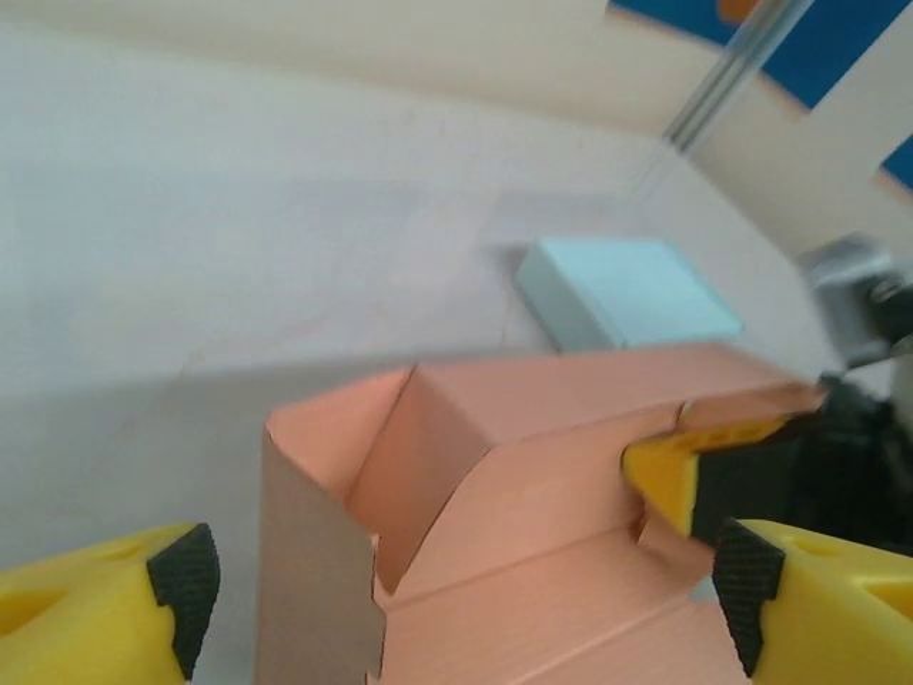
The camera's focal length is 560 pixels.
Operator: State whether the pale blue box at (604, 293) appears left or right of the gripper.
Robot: Right, judging by the image.
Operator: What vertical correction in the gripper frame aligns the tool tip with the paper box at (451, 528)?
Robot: It's 73 mm down.
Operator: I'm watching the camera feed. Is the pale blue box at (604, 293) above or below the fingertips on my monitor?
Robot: The pale blue box at (604, 293) appears above the fingertips in the picture.
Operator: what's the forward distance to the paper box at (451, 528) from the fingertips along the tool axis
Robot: 81 mm forward.
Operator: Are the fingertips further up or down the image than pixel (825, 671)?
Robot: In the image, the fingertips appear further up.
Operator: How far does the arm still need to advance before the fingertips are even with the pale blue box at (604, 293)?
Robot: About 286 mm.
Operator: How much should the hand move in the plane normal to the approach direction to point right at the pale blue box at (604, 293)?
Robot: Go 95 mm right and 62 mm down.
